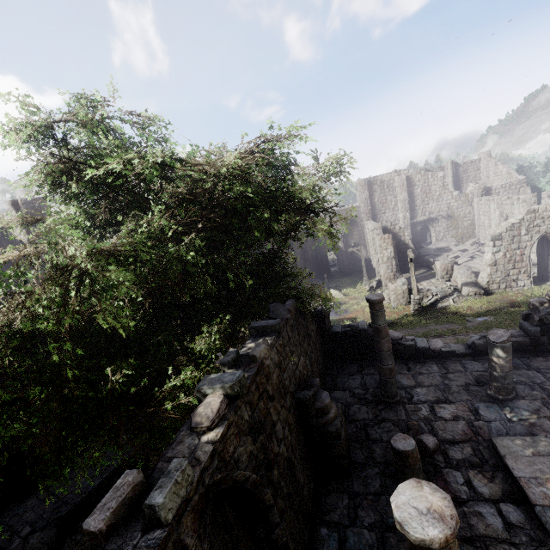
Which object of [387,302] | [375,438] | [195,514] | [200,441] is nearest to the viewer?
[195,514]

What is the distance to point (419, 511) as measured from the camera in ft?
9.08

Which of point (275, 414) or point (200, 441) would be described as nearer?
point (200, 441)

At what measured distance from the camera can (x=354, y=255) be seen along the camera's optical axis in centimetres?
4225

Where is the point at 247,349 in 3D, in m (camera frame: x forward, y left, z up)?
(6.23, 0.61, -1.69)

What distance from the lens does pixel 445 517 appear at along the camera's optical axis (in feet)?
8.75

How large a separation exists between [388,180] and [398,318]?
25.5 meters

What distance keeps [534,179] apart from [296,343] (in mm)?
65475

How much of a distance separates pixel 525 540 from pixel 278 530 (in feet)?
16.4

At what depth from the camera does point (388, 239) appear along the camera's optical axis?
2606cm

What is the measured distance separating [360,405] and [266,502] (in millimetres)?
6475

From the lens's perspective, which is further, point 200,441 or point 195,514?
point 200,441

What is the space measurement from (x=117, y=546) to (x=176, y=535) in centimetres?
53

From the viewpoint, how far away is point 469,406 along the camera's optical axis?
8.94 metres

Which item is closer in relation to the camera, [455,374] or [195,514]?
[195,514]

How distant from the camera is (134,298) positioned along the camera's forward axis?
7.98 m

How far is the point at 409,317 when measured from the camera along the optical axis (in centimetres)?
1948

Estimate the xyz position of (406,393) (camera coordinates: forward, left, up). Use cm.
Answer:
(1019, -489, -438)

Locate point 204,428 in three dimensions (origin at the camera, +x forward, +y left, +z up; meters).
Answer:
(3.88, 0.99, -2.17)

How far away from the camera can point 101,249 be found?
5.04 meters

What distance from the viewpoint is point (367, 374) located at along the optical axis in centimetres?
1167

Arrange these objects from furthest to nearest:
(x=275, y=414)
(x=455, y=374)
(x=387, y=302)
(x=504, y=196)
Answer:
(x=504, y=196)
(x=387, y=302)
(x=455, y=374)
(x=275, y=414)

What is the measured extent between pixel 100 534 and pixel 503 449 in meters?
8.88
